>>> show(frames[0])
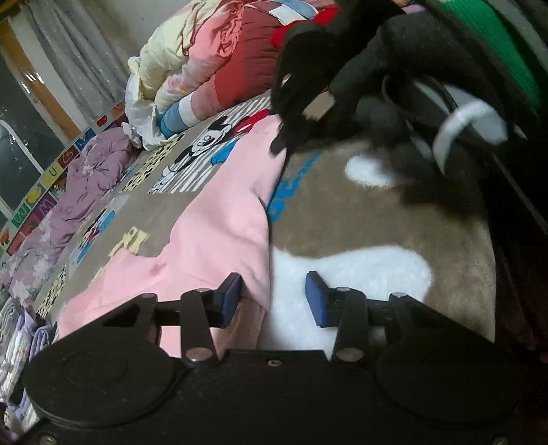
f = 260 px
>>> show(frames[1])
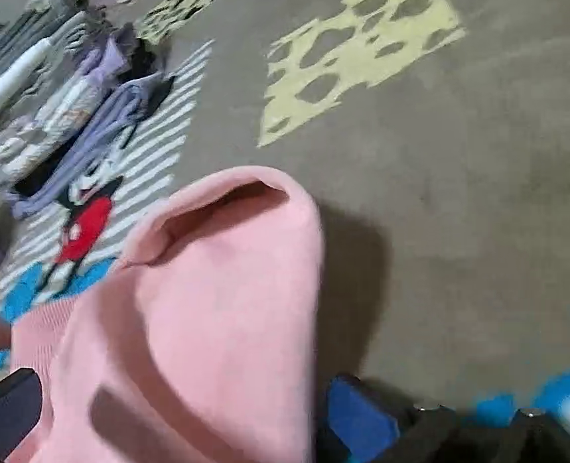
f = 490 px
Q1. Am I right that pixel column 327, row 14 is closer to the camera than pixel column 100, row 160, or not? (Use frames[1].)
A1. yes

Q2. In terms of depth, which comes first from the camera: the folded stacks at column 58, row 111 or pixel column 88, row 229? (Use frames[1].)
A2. pixel column 88, row 229

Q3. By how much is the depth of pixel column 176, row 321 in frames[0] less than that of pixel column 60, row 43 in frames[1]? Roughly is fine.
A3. 0.37 metres

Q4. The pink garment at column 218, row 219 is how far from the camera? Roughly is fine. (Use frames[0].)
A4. 0.20 metres

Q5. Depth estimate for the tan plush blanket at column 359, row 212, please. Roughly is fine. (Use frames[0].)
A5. 0.16 metres

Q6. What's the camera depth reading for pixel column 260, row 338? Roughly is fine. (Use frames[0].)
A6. 0.13 metres

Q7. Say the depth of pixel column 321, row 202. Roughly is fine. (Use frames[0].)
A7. 0.18 metres

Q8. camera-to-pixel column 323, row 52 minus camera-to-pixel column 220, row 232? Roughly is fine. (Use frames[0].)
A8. -0.06 metres

